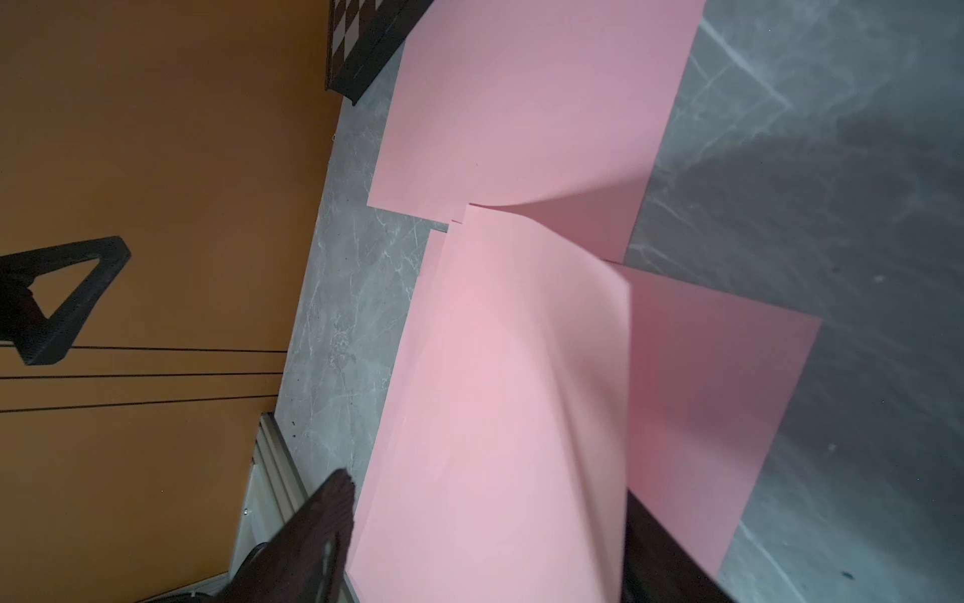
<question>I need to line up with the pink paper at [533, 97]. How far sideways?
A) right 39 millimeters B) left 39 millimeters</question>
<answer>A)</answer>
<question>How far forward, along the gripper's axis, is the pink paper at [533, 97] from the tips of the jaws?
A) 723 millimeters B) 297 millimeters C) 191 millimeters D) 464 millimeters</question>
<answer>C)</answer>
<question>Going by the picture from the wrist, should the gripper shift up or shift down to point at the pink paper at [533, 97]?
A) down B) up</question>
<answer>B)</answer>
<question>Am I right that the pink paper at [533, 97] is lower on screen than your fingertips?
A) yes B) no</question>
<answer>B)</answer>
